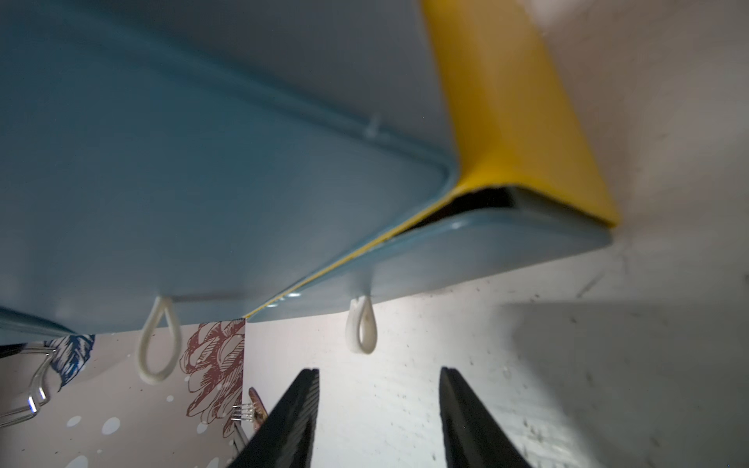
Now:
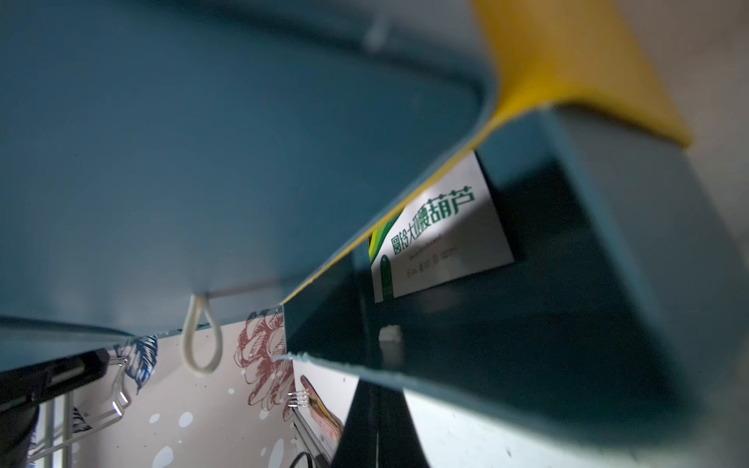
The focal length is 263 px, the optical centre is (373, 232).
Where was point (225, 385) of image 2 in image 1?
[164, 391]
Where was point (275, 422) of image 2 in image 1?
[212, 438]
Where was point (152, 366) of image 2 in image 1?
[84, 361]
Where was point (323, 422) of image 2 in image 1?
hidden
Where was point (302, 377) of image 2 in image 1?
[251, 389]
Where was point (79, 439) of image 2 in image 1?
out of view
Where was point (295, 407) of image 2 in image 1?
[238, 421]
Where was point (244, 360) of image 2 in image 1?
[190, 366]
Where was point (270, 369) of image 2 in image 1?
[218, 378]
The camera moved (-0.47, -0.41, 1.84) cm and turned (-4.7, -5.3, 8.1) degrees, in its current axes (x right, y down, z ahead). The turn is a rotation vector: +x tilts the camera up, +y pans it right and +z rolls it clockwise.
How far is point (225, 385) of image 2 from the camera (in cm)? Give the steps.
Match in image 1: (164, 391)
Lens distortion: small, but non-square pixels can throw off triangulation
Depth by eye ≈ 56.4 cm
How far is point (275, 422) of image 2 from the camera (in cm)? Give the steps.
Match in image 1: (212, 438)
Lens distortion: small, but non-square pixels can throw off triangulation
Depth by eye ≈ 58.8 cm
